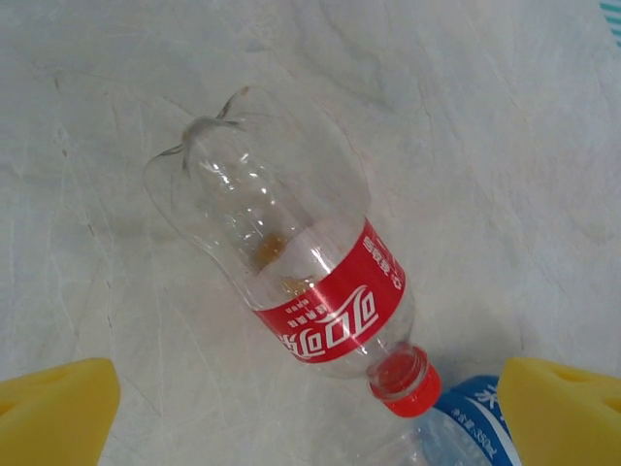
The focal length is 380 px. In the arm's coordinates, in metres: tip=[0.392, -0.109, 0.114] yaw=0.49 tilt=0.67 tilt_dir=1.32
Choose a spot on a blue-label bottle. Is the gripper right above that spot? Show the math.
Blue-label bottle: at (467, 432)
Where the gripper would land: (210, 316)
Gap right in the picture ≈ 0.113 m
Gap up in the picture ≈ -0.060 m
Picture right, in the arm's axes = (cos(yaw), sin(yaw)) = (cos(0.49), sin(0.49)) = (0.882, 0.471)
Picture up, in the arm's axes = (-sin(yaw), cos(yaw)) = (-0.471, 0.882)
Move = gap right · picture right + gap up · picture up = 0.113 · (0.882, 0.471) + (-0.060) · (-0.471, 0.882) = (0.128, 0.000) m
Target = tip + move = (0.392, -0.109) + (0.128, 0.000) = (0.520, -0.109) m
Distance to move = √(0.128² + 0.000²) = 0.128 m
Lined up (within 0.02 m)? 0.128 ≥ 0.02, so no
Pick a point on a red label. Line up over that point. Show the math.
Red label: at (334, 308)
Where the gripper would land: (210, 316)
Gap right in the picture ≈ 0.029 m
Gap up in the picture ≈ 0.010 m
Picture right, in the arm's axes = (cos(yaw), sin(yaw)) = (cos(0.49), sin(0.49)) = (0.882, 0.471)
Picture up, in the arm's axes = (-sin(yaw), cos(yaw)) = (-0.471, 0.882)
Move = gap right · picture right + gap up · picture up = 0.029 · (0.882, 0.471) + 0.010 · (-0.471, 0.882) = (0.021, 0.022) m
Target = tip + move = (0.392, -0.109) + (0.021, 0.022) = (0.413, -0.087) m
Distance to move = √(0.021² + 0.022²) = 0.030 m
Lined up to begin with (within 0.02 m)? 0.030 ≥ 0.02, so no
